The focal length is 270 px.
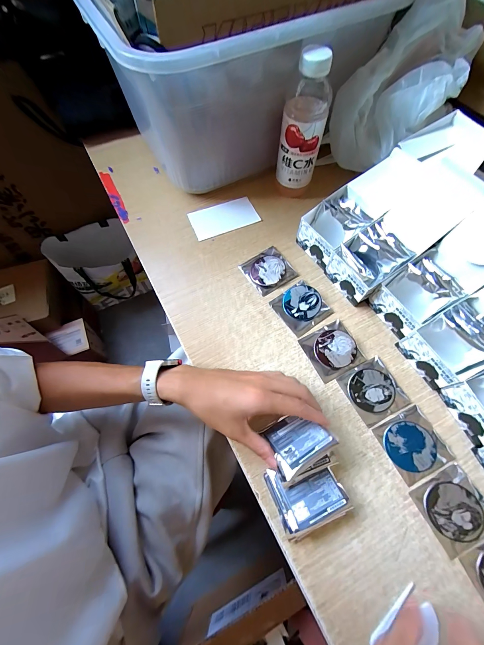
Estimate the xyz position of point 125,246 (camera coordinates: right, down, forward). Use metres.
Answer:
(-0.463, -0.301, 1.090)

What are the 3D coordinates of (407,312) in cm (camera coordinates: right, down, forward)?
(21.6, -1.3, 35.6)

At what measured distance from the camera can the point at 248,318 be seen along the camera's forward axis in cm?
41.3

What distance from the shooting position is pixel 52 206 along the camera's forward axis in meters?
1.065

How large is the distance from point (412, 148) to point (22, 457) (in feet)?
2.136

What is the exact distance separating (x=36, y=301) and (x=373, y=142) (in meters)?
1.171

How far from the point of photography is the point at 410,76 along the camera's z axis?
1.267ft

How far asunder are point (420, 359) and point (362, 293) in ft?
0.367

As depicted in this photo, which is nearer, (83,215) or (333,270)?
(333,270)

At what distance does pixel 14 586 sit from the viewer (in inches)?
8.21

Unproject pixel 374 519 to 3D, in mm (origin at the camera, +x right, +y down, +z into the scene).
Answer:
(149, 222, 309)

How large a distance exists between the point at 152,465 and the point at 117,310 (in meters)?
1.080

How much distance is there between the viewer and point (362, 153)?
46.7cm

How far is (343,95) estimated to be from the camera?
41.9cm

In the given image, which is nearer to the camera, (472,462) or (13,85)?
(472,462)

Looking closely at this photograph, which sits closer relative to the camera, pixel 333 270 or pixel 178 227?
pixel 333 270

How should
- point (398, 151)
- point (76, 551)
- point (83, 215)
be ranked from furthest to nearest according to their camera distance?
point (83, 215), point (398, 151), point (76, 551)

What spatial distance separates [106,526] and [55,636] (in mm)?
144

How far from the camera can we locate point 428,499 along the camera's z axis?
31.4 cm

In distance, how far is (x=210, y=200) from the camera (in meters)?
0.517

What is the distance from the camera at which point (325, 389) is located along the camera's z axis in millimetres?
369

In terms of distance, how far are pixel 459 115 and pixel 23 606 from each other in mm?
731

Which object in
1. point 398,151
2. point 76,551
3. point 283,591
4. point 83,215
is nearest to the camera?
point 76,551
